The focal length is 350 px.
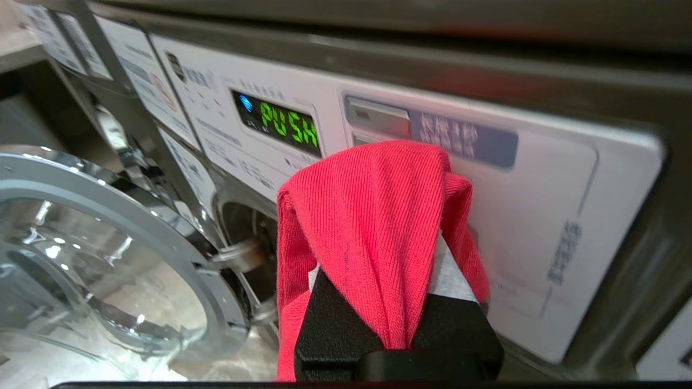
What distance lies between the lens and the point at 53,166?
1.526ft

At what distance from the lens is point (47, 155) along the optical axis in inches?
18.19
